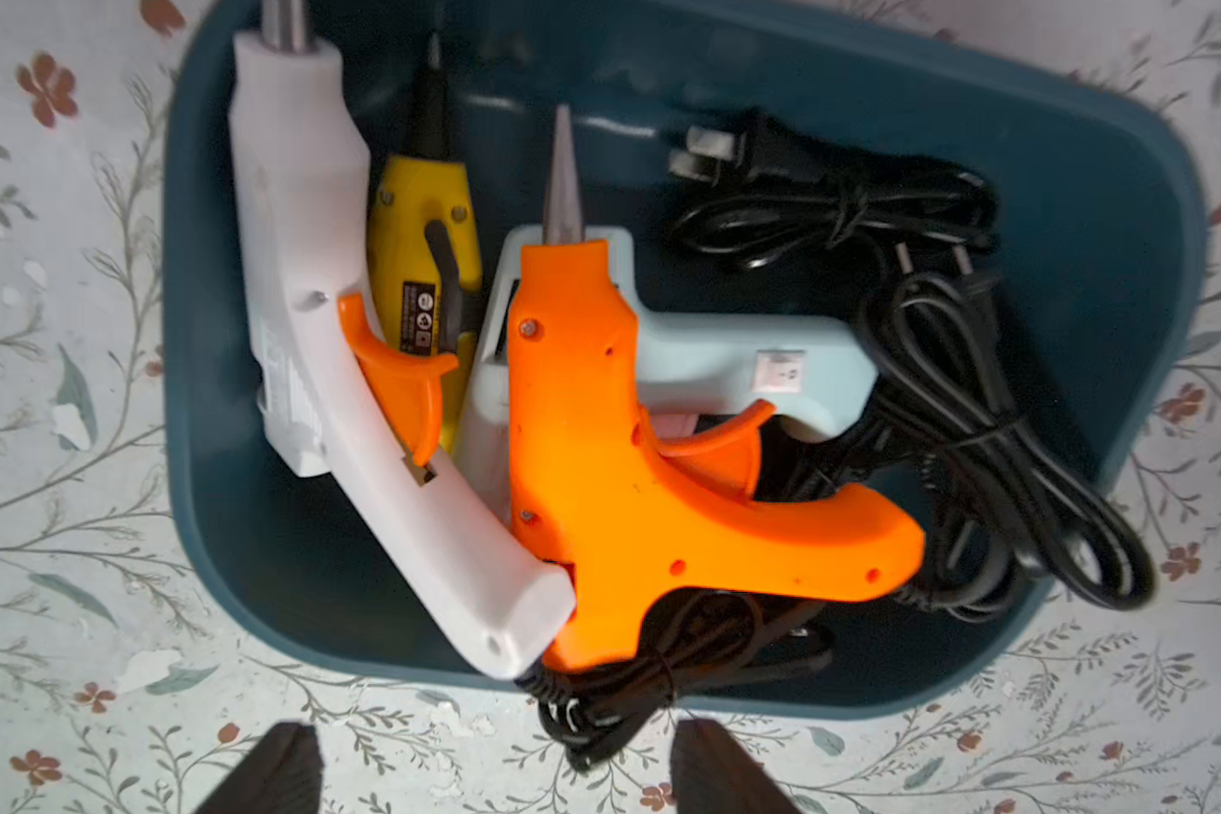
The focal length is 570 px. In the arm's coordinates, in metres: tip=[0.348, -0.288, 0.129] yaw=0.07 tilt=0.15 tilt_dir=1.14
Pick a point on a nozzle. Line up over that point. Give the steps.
Nozzle: pixel (285, 23)
Where the gripper would land: (515, 624)
Error right in the image ≈ -0.040 m
Error up in the image ≈ 0.111 m
Image right, in the arm's axes = (cos(yaw), sin(yaw)) = (cos(0.07), sin(0.07)) = (0.998, 0.070)
Image up, in the arm's axes = (-sin(yaw), cos(yaw)) = (-0.070, 0.998)
Move = error right × image right + error up × image up = -0.040 × (0.998, 0.070) + 0.111 × (-0.070, 0.998) = (-0.048, 0.108) m
New position = tip + move = (0.348, -0.288) + (-0.048, 0.108) = (0.300, -0.180) m
Distance to move = √((-0.048)² + 0.108²) = 0.118 m
Lined up already (within 0.02 m)? 0.118 ≥ 0.02, so no
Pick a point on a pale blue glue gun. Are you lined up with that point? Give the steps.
Pale blue glue gun: pixel (712, 361)
Where the gripper would land: (515, 624)
Error right in the image ≈ 0.057 m
Error up in the image ≈ 0.043 m
Image right, in the arm's axes = (cos(yaw), sin(yaw)) = (cos(0.07), sin(0.07)) = (0.998, 0.070)
Image up, in the arm's axes = (-sin(yaw), cos(yaw)) = (-0.070, 0.998)
Move = error right × image right + error up × image up = 0.057 × (0.998, 0.070) + 0.043 × (-0.070, 0.998) = (0.054, 0.047) m
New position = tip + move = (0.348, -0.288) + (0.054, 0.047) = (0.402, -0.241) m
Distance to move = √(0.054² + 0.047²) = 0.072 m
Lined up (within 0.02 m)? 0.072 ≥ 0.02, so no
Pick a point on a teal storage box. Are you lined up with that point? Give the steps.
Teal storage box: pixel (655, 49)
Where the gripper would land: (515, 624)
Error right in the image ≈ 0.037 m
Error up in the image ≈ 0.112 m
Image right, in the arm's axes = (cos(yaw), sin(yaw)) = (cos(0.07), sin(0.07)) = (0.998, 0.070)
Image up, in the arm's axes = (-sin(yaw), cos(yaw)) = (-0.070, 0.998)
Move = error right × image right + error up × image up = 0.037 × (0.998, 0.070) + 0.112 × (-0.070, 0.998) = (0.029, 0.114) m
New position = tip + move = (0.348, -0.288) + (0.029, 0.114) = (0.377, -0.174) m
Distance to move = √(0.029² + 0.114²) = 0.118 m
Lined up (within 0.02 m)? 0.118 ≥ 0.02, so no
